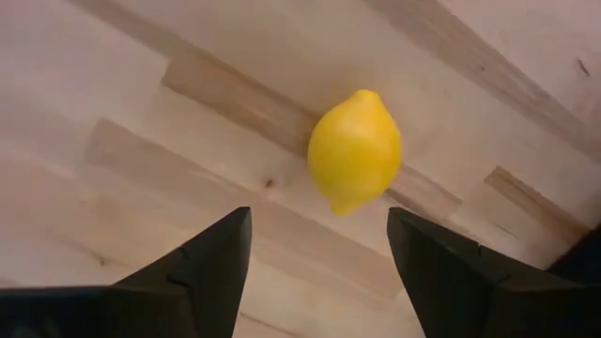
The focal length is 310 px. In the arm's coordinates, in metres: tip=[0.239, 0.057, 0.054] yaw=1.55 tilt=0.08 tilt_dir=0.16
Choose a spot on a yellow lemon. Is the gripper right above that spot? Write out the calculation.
Yellow lemon: at (355, 136)
Where the gripper would land: (323, 178)
Offset right in the image ~ 0.013 m
Offset up in the image ~ 0.020 m
Image right, in the arm's axes = (cos(yaw), sin(yaw)) = (cos(1.55), sin(1.55)) = (0.021, 1.000)
Image up, in the arm's axes = (-sin(yaw), cos(yaw)) = (-1.000, 0.021)
Move = offset right * image right + offset up * image up = 0.013 * (0.021, 1.000) + 0.020 * (-1.000, 0.021) = (-0.020, 0.013) m
Target = tip + move = (0.239, 0.057) + (-0.020, 0.013) = (0.219, 0.070) m
Distance to move = sqrt((-0.020)**2 + 0.013**2) = 0.024 m
Lined up (within 0.02 m)? 0.024 >= 0.02, so no
